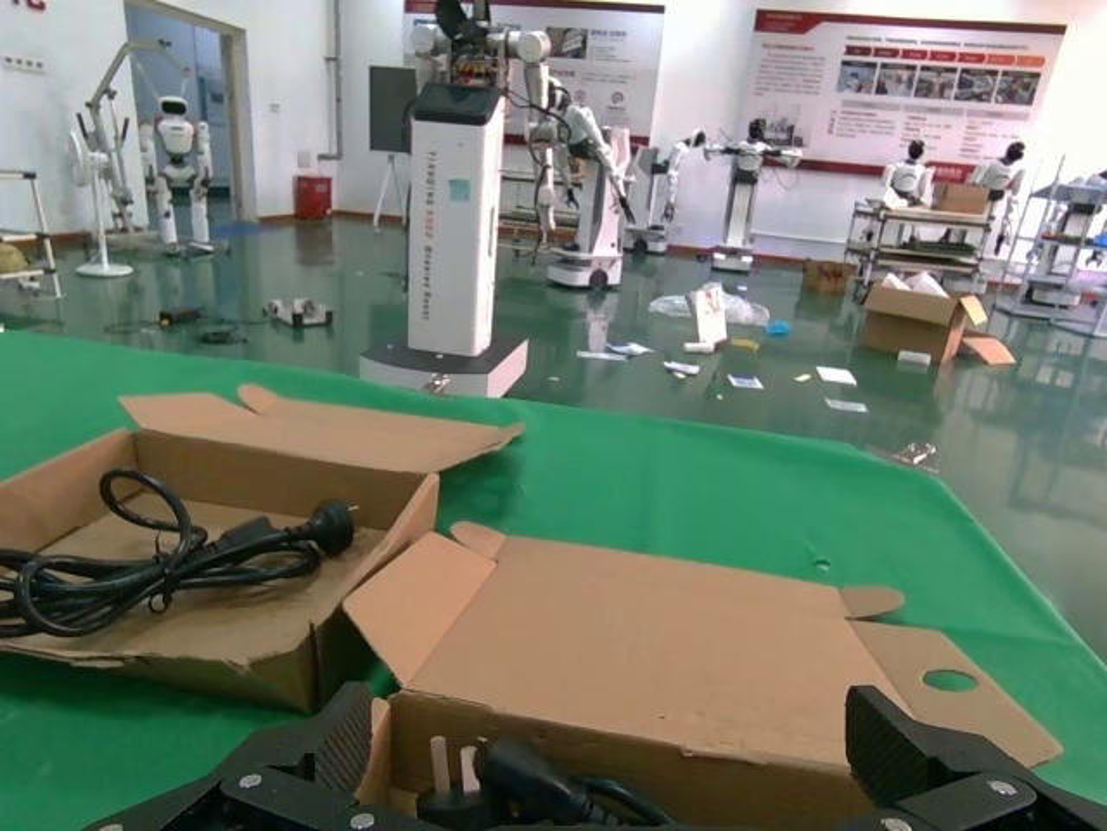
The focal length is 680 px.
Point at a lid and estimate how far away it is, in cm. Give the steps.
Pixel: (364, 437)
Edge pixels: (122, 398), (488, 452)
Span in pixels = √((488 − 122)² + (452 − 398)²) = 370 px
True span ≈ 31.1 cm
Distance from the camera = focal length × true span / span in pixels = 680 × 31.1 / 370 = 57.2 cm
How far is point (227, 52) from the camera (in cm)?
586.1
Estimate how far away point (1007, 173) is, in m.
5.497
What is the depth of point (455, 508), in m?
0.549
